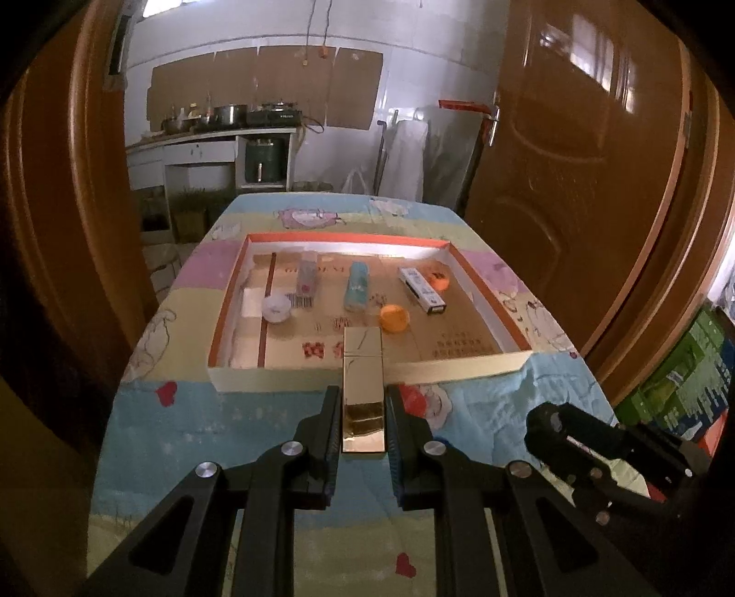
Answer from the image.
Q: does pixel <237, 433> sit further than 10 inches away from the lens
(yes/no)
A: No
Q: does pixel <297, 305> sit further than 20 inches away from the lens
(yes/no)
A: No
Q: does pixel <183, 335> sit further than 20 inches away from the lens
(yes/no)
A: No
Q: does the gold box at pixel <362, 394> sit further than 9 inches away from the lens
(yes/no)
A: No
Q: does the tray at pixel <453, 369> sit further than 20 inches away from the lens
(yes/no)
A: No
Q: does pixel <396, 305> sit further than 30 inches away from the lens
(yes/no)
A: No
